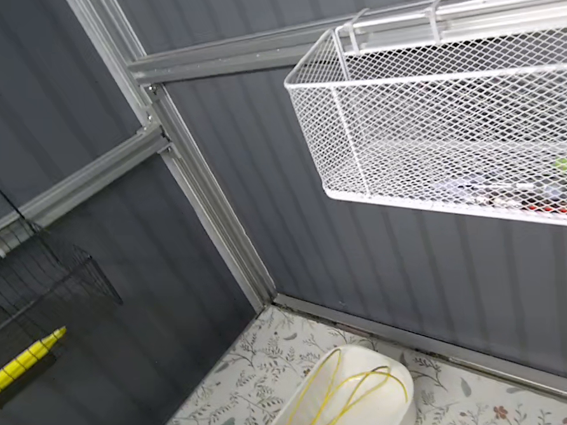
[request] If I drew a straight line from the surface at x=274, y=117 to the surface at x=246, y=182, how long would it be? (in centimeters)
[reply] That's roughly 17.8 centimeters.
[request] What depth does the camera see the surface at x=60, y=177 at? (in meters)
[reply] Estimated at 0.696 meters.
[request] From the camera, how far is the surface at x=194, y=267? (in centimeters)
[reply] I'd estimate 85.0 centimeters.
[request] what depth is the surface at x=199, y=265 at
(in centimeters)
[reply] About 85.7 centimeters from the camera.
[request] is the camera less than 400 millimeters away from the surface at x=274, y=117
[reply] nope
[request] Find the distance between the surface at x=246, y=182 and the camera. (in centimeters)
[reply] About 76.1 centimeters from the camera.
